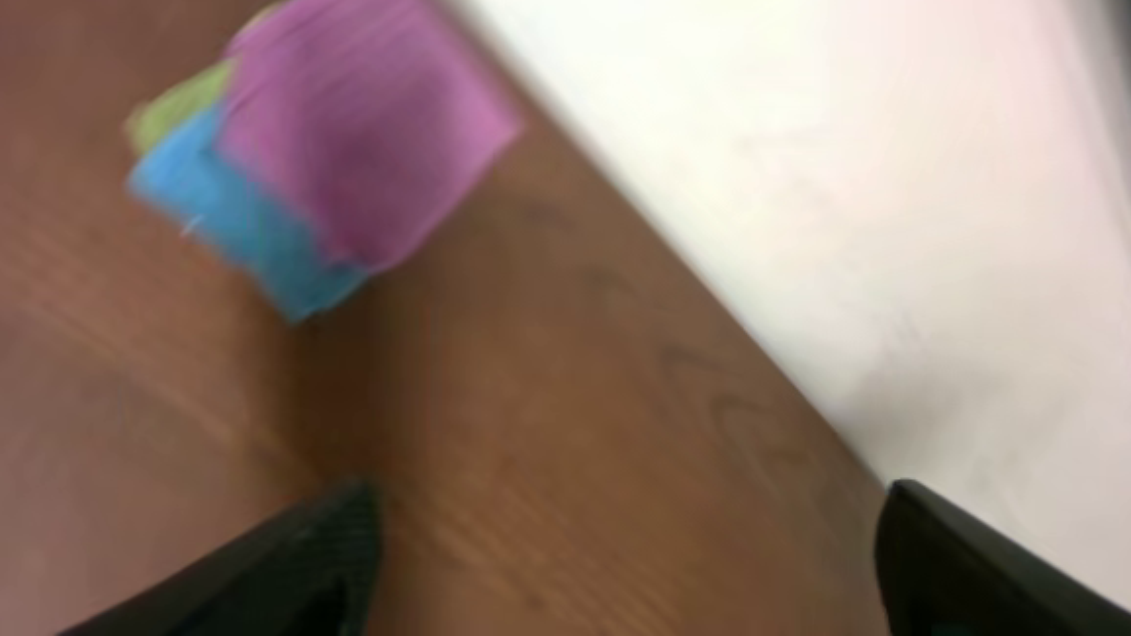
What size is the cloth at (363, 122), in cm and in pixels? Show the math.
Real span ≈ 13.8 cm
Endpoints: (278, 10), (439, 222)
Span in the image = sqrt((439 - 278)^2 + (222 - 10)^2) = 266 px
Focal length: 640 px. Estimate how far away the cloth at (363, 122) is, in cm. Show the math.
Distance from the camera = focal length * real span / span in the image = 640 * 13.8 / 266 = 33.2 cm
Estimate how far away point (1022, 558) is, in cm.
6.9
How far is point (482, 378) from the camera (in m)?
0.469
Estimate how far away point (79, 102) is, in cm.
32.4
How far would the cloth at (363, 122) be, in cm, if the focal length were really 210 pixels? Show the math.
Distance from the camera = focal length * real span / span in the image = 210 * 13.8 / 266 = 10.9 cm
